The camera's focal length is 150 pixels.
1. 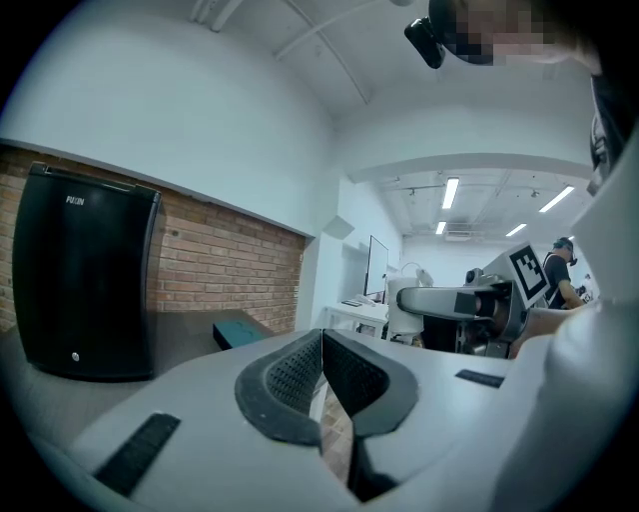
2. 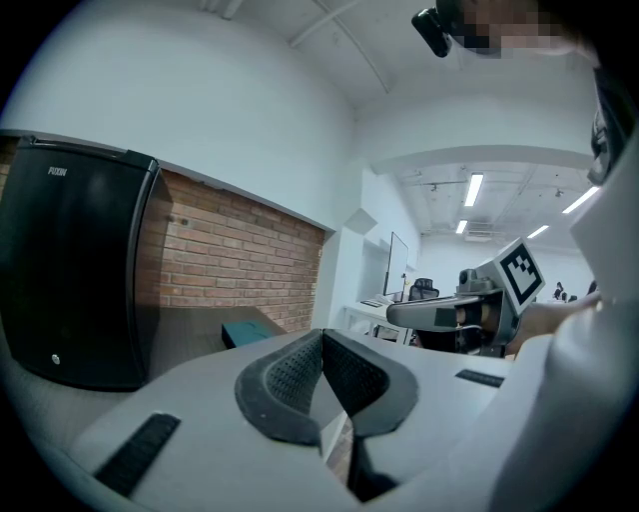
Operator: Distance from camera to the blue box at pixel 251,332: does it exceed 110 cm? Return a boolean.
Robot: False
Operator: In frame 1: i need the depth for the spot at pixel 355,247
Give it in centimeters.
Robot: 220 cm
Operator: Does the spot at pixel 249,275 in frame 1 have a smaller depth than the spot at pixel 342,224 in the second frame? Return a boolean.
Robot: True
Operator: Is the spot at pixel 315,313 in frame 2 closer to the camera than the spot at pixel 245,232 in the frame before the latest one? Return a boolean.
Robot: False
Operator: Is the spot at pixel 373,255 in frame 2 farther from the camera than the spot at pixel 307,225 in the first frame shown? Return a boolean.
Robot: True
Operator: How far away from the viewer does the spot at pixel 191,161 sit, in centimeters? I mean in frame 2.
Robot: 50 cm
